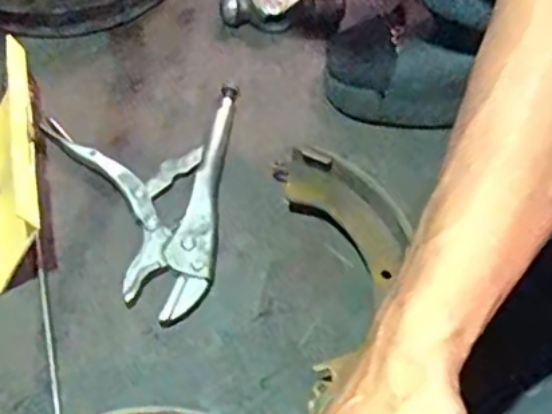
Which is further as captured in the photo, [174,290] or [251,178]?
[251,178]

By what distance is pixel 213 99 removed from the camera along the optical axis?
2.313 ft

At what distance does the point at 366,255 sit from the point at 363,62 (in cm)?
19.4

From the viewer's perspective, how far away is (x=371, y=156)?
0.68 meters

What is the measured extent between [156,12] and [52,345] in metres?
0.37

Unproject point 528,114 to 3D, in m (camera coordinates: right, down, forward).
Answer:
(0.124, -0.046, 0.386)

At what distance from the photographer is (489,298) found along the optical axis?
38.9 cm

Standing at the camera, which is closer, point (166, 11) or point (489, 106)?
point (489, 106)

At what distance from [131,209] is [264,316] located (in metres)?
0.14

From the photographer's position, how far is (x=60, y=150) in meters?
0.66

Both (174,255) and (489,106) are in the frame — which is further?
(174,255)

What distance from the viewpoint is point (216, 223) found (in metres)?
0.61

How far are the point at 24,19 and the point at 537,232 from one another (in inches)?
21.13

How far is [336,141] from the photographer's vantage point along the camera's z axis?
0.69 meters

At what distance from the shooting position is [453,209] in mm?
392

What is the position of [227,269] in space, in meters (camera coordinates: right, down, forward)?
(-0.039, 0.049, 0.601)

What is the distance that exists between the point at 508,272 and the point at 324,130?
0.33 meters

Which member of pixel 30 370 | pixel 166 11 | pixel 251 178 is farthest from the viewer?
pixel 166 11

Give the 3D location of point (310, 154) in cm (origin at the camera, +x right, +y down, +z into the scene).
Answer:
(2.7, -4.3, 61.4)

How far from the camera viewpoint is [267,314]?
589 mm

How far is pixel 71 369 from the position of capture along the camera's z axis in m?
0.56

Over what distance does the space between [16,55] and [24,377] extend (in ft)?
0.83

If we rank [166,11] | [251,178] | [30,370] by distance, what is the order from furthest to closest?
1. [166,11]
2. [251,178]
3. [30,370]
